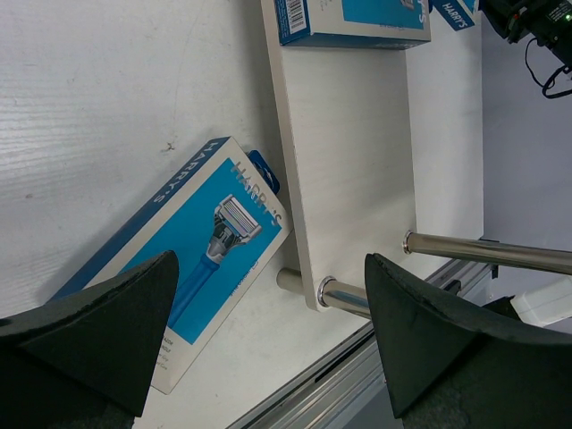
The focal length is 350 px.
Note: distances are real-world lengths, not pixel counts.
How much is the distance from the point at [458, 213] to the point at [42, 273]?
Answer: 27.2 inches
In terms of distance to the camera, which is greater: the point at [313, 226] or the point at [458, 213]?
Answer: The point at [458, 213] is the more distant one.
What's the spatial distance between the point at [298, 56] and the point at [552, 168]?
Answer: They're about 27.8 inches apart.
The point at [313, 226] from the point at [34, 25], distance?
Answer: 9.9 inches
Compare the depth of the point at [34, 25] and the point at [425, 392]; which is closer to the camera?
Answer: The point at [425, 392] is closer to the camera.
